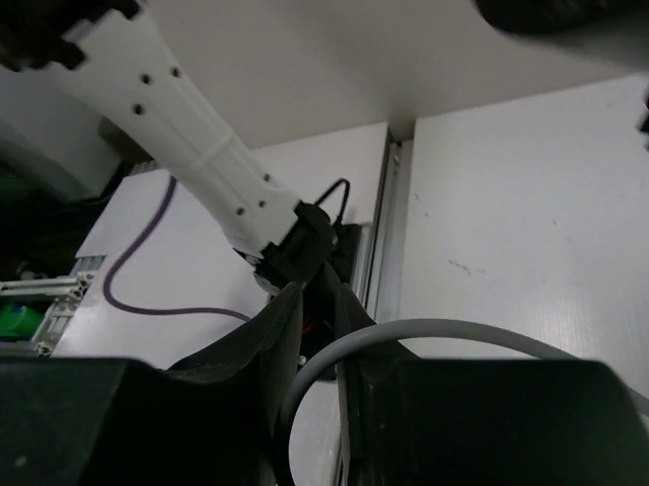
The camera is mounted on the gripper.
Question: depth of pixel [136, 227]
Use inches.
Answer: 29.0in

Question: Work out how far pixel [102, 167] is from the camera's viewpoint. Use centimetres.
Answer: 276.8cm

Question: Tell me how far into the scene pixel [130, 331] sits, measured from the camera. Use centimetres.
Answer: 58.0cm

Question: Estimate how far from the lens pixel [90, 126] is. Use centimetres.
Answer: 264.1cm

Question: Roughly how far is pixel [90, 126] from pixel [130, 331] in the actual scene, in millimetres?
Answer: 2611mm

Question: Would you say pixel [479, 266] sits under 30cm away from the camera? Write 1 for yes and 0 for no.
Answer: 0

